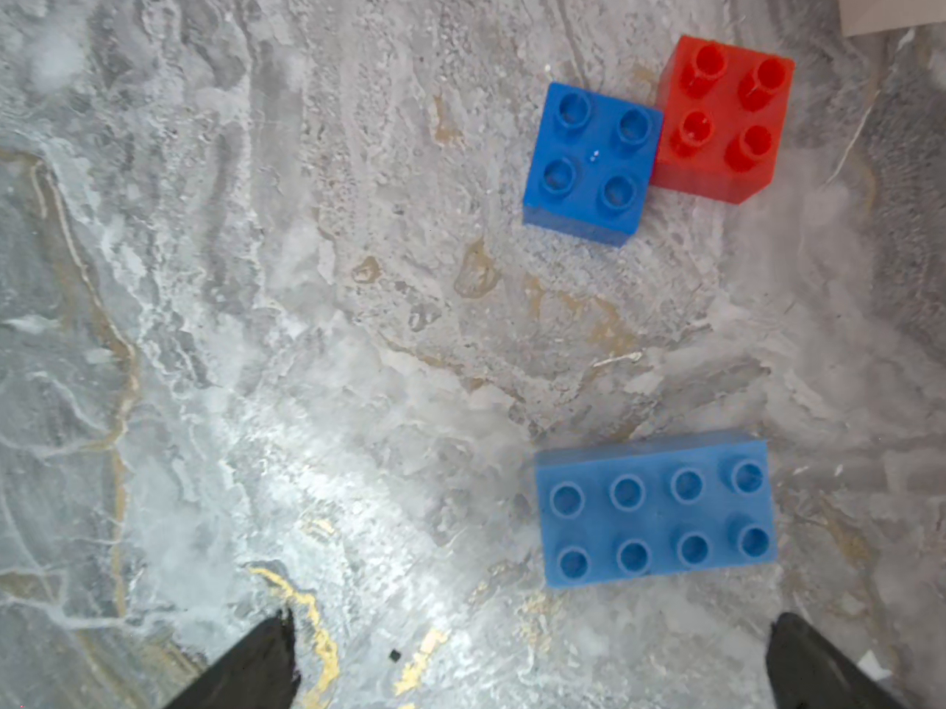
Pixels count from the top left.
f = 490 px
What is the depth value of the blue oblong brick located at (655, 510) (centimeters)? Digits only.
13.3
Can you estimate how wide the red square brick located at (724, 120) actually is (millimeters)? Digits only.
33
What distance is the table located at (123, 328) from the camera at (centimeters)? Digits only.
15.0
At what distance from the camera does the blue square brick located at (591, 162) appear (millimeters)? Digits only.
132
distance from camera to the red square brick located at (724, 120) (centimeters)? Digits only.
13.3
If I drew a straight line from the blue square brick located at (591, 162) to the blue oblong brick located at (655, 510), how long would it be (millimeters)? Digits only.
89
